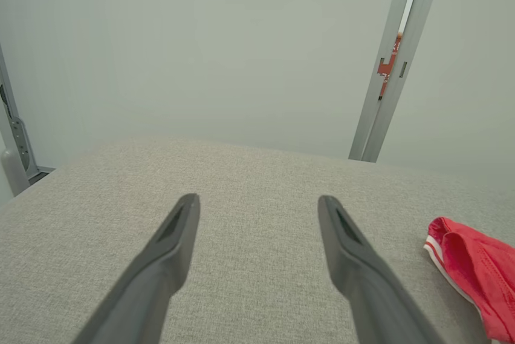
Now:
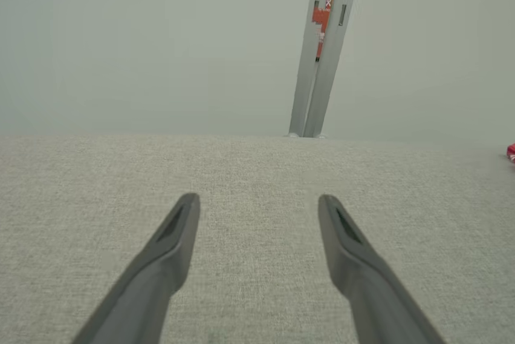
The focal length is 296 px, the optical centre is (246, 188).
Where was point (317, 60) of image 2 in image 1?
[379, 98]
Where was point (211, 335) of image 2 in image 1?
[311, 248]
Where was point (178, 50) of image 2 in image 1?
[267, 87]
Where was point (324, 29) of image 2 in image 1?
[388, 76]
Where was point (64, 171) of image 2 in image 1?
[210, 163]
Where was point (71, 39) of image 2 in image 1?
[191, 74]
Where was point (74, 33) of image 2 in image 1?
[194, 70]
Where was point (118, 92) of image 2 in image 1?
[216, 115]
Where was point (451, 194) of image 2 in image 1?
[470, 207]
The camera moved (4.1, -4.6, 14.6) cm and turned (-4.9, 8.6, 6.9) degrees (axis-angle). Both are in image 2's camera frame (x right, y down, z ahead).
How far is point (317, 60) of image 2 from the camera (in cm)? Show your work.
Match in image 1: (379, 98)
Lens distortion: small
Without the rotation = (379, 98) rotated by (4.9, -8.6, -6.9) degrees = (319, 62)
Disparity in x = 319 - 317 = 2 px, too small to triangulate
Estimated depth ~ 59.4 cm
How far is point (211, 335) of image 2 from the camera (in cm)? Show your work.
Match in image 1: (311, 248)
Lens distortion: small
Without the rotation = (311, 248) rotated by (4.9, -8.6, -6.9) degrees = (270, 216)
Disparity in y = 216 - 335 = -119 px
Pixels from centre = 216 - 188 = 28 px
Depth = (focal length * move down - pixels from centre * move ahead) / disparity = (296 * (-4.6) - 28 * 14.6) / (-119) = (-1361.6 - 408.8) / (-119) = -1770.4 / (-119) = 14.9 cm
